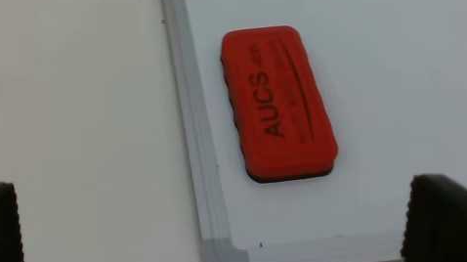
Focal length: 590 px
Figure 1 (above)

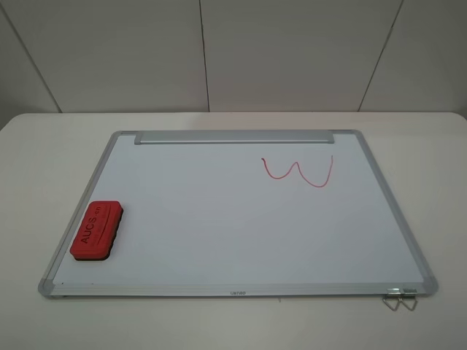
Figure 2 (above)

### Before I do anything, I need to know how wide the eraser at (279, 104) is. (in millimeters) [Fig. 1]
60 millimeters

